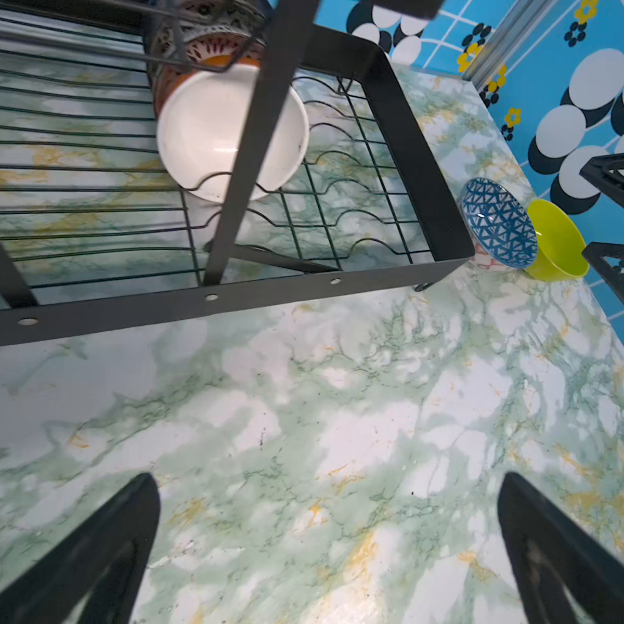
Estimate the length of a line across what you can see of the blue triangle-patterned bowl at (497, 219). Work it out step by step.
Actual span ≈ 11.8 cm
Opposite edges: (463, 187), (535, 259)
Span in the image = √((535 − 463)² + (259 − 187)²) = 102 px
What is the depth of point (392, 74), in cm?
41.9
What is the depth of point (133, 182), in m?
0.302
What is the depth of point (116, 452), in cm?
22.7
